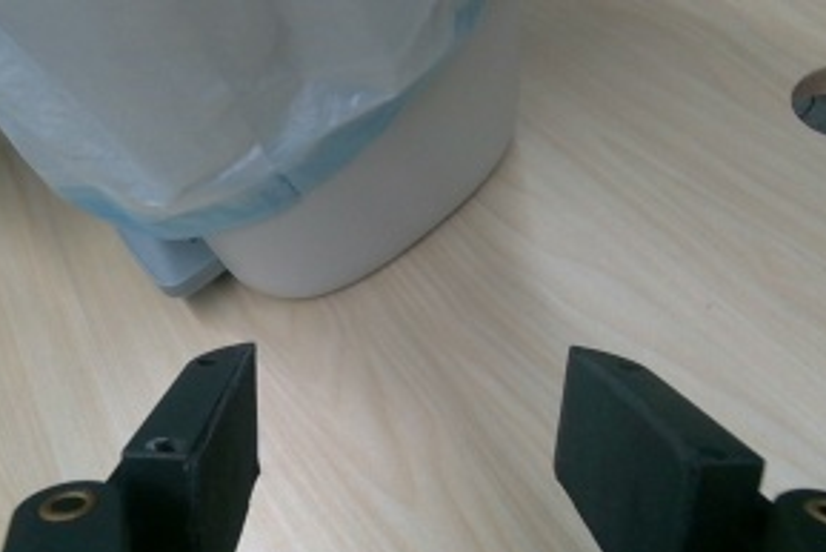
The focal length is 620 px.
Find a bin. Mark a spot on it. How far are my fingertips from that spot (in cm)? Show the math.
Where the fingertips would meet: pixel (397, 379), depth ≈ 11.2 cm
Bin: pixel (372, 187), depth ≈ 25.8 cm
Forward = object depth - fingertip depth = 25.8 - 11.2 = 14.6 cm
Right of the fingertips ≈ 0.2 cm
Down from the fingertips ≈ -7.1 cm
Distance = √(forward² + right² + down²) = √(14.6² + 0.2² + (-7.1)²) = 16.2 cm
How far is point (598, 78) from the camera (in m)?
0.331
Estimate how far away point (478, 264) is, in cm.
29.5
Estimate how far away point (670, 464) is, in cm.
7.2
